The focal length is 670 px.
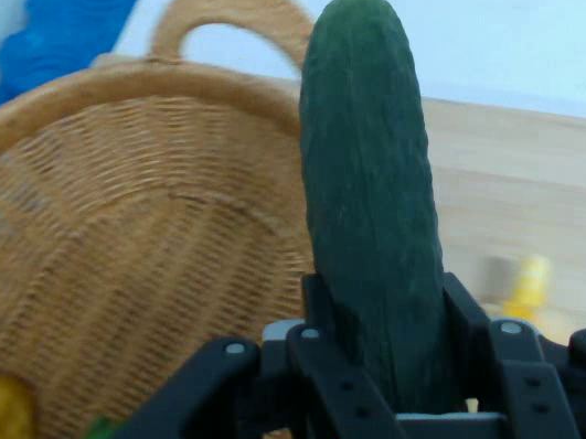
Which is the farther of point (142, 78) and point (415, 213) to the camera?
point (142, 78)

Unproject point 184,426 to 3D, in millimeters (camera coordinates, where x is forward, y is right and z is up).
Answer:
(113, -18, -35)

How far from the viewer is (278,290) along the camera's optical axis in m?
0.377

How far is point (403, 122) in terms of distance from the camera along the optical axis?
168mm

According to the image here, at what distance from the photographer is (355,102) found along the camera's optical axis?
0.167m

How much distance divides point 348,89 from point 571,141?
0.904ft

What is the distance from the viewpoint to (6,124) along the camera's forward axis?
35.5 centimetres

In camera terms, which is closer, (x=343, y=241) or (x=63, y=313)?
(x=343, y=241)

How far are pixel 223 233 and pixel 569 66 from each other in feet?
0.766

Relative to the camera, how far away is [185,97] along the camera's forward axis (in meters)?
0.373

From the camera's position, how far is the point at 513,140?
1.323ft

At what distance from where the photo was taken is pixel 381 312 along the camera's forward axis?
0.519 ft

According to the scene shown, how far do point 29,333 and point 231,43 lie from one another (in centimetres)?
22.2

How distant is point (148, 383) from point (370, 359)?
0.236 meters

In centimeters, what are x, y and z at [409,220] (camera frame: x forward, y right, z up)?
(16.3, 2.8, 0.0)

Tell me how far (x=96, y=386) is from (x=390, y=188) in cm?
26.0

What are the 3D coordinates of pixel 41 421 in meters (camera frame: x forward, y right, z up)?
(0.357, -0.136, -0.110)

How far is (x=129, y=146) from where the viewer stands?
0.394 m

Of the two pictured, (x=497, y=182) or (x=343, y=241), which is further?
(x=497, y=182)

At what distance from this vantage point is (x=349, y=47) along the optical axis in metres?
0.171

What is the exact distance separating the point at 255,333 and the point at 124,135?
0.139 metres
